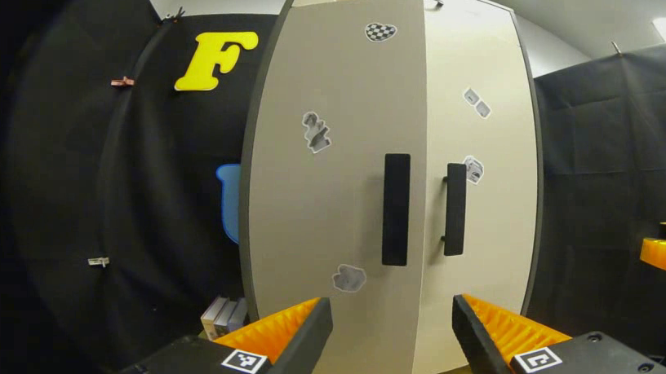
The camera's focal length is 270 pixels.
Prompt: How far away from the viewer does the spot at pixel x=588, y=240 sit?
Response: 700 mm

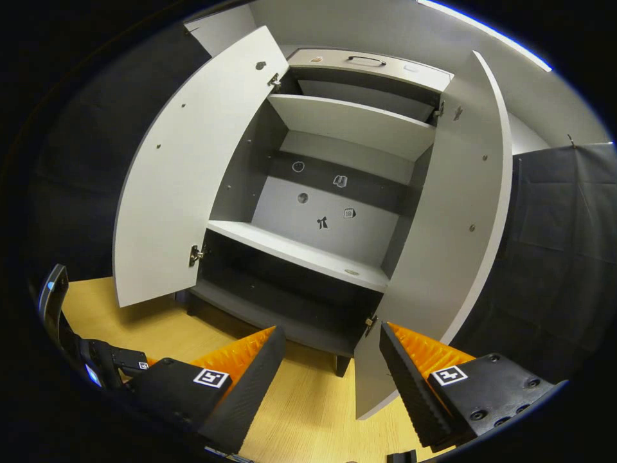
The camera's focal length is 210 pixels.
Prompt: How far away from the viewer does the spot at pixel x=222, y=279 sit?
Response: 607 mm

